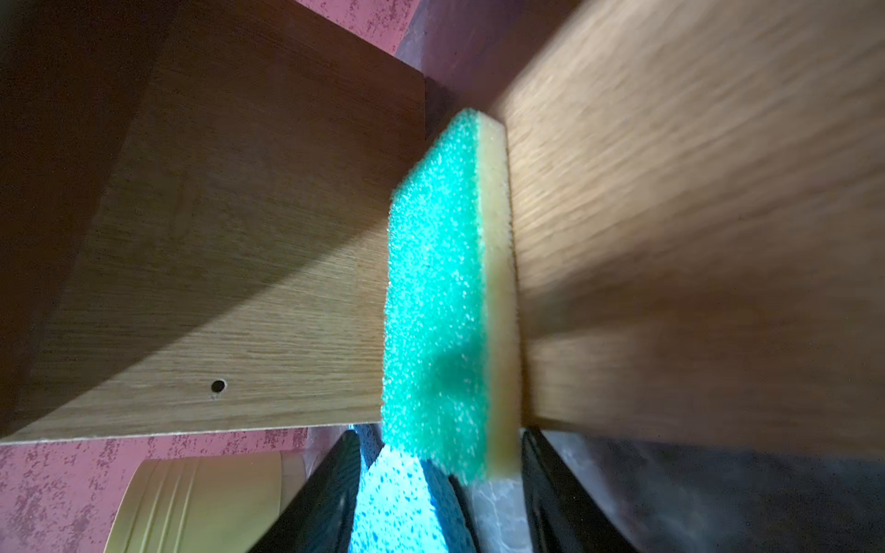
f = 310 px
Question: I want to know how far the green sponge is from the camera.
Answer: 10.2 centimeters

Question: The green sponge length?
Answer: 12.1 centimeters

